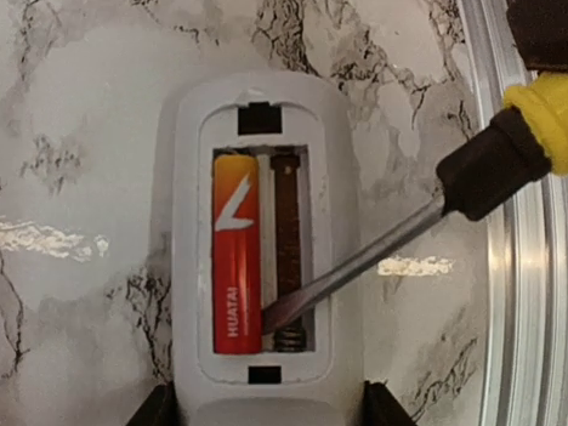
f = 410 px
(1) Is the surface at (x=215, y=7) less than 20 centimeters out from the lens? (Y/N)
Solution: Y.
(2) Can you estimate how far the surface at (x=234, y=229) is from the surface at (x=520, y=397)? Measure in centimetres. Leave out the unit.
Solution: 14.2
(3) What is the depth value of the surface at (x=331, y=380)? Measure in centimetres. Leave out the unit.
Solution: 8.3
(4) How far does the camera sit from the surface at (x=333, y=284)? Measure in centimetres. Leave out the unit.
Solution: 8.3
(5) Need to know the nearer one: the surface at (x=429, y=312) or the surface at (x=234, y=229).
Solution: surface at (x=234, y=229)
